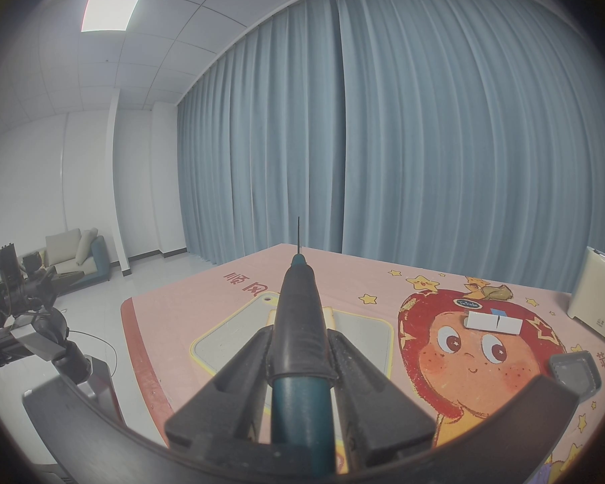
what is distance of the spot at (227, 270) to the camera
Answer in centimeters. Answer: 46.7 cm
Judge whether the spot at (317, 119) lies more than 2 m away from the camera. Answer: no
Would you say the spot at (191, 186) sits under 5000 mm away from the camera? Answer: yes
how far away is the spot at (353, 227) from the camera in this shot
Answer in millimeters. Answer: 1017 mm
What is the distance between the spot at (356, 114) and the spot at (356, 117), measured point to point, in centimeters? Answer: 1.7 cm
